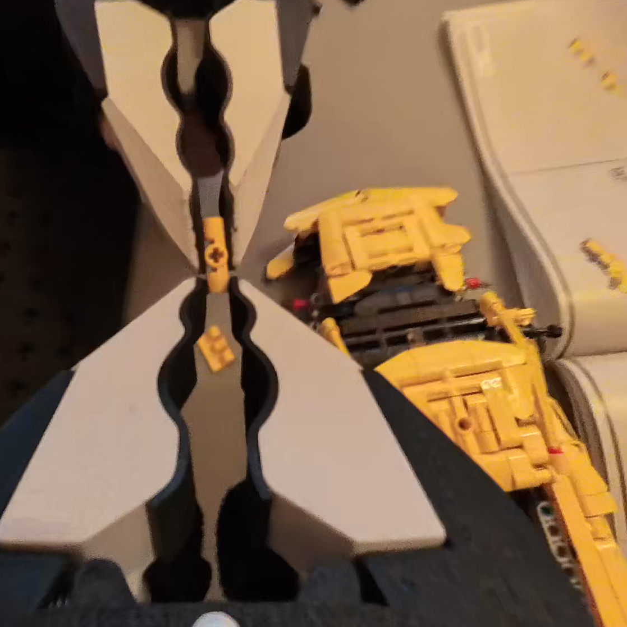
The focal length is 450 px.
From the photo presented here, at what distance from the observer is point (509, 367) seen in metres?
0.21

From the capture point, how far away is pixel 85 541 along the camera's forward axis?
0.06 metres

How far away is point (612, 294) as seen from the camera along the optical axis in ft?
0.89

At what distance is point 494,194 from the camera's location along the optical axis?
31.9 centimetres

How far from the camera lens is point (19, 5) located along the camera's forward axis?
233 mm

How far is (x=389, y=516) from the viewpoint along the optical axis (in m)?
0.07

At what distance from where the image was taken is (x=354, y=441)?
81mm

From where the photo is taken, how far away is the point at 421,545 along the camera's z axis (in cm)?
6.6

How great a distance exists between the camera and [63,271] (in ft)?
0.83

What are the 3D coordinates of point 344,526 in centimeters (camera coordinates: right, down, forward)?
(0.4, 3.1, 6.6)
